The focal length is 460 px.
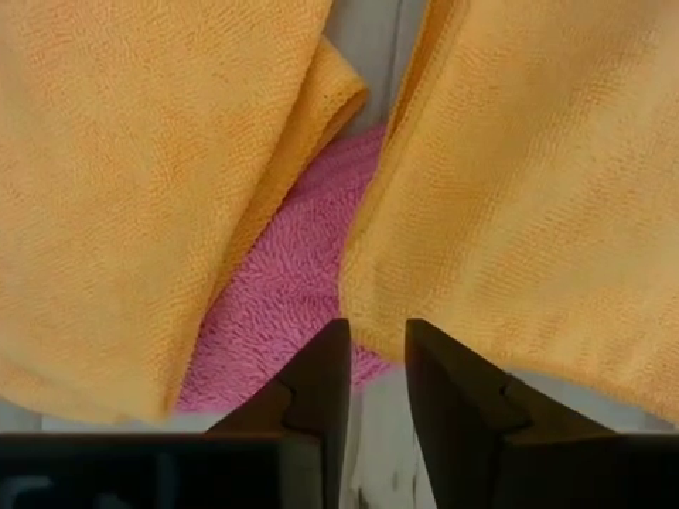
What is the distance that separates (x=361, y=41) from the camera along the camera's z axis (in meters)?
0.167

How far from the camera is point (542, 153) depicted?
0.153 metres

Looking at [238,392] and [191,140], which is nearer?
[191,140]

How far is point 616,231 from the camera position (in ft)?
0.526

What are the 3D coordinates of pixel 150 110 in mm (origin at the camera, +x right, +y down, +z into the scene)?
(-61, -47, 150)

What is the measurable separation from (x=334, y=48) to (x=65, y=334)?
134 millimetres

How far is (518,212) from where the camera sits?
15.6 cm

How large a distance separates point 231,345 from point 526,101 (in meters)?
0.134

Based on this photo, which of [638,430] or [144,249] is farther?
[638,430]

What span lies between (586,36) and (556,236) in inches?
2.62

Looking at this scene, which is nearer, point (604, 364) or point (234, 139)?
point (234, 139)

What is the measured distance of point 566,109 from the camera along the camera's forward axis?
0.151 metres

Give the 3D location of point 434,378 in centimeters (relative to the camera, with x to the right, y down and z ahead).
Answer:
(1.8, 2.3, 8.5)

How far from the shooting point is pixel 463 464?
0.073 meters

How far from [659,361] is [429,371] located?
15.1cm

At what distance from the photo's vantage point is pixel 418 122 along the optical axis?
0.510 feet

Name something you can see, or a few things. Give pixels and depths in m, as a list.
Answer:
- pink towel [294, 283]: 0.160 m

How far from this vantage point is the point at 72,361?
0.512 ft
